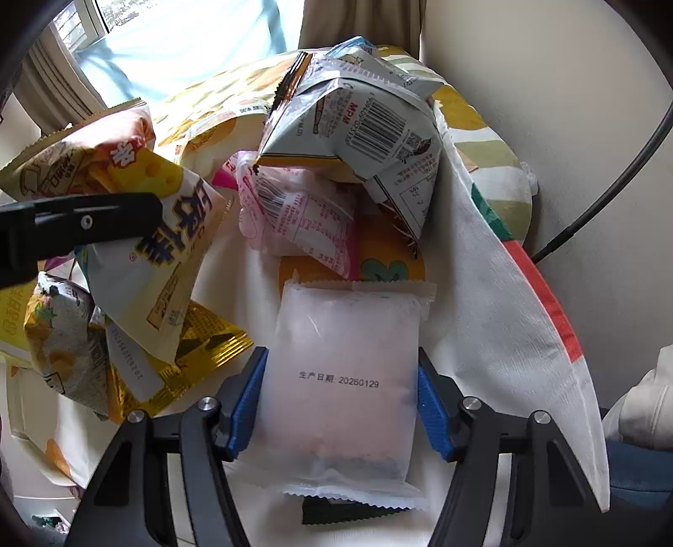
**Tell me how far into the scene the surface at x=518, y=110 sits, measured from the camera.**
445 mm.

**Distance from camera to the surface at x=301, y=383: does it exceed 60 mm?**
Yes.

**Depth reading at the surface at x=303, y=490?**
74 mm.

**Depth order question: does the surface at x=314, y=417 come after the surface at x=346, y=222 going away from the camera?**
No.

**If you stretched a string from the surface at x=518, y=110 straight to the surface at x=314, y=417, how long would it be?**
816 mm.

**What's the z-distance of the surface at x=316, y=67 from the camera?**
110 mm.

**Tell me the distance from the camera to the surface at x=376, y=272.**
146 mm.

